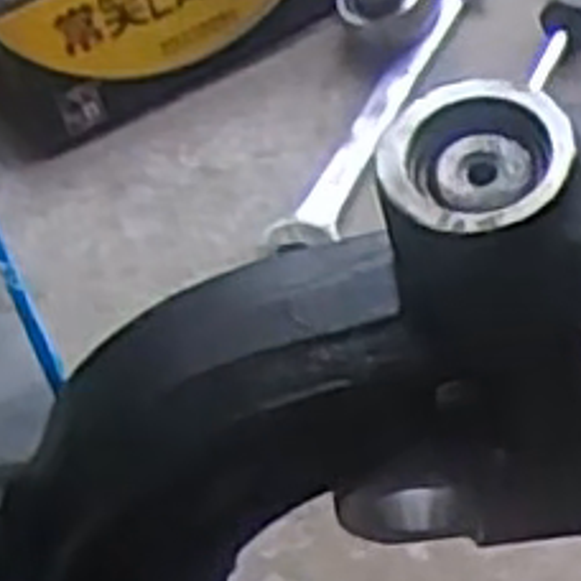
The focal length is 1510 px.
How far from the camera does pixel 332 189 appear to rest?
628mm

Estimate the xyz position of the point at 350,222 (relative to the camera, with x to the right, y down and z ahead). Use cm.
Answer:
(2.5, -2.8, 63.1)

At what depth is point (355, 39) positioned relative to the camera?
0.678 metres

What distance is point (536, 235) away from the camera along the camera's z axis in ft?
1.073

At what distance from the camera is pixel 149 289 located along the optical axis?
2.082 feet

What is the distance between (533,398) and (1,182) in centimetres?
34.7

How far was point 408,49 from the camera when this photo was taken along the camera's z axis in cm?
67.7

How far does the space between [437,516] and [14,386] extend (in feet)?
0.485

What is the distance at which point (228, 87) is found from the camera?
67.8 centimetres

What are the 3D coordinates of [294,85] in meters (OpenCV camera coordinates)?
(0.002, -0.091, 0.679)

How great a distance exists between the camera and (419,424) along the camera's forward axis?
0.376 metres

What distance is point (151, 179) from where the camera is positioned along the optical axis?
65.3 cm

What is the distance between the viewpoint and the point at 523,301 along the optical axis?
1.133ft

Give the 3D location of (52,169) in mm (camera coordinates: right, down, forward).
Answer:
(-101, -51, 655)

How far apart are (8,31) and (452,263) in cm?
34.8
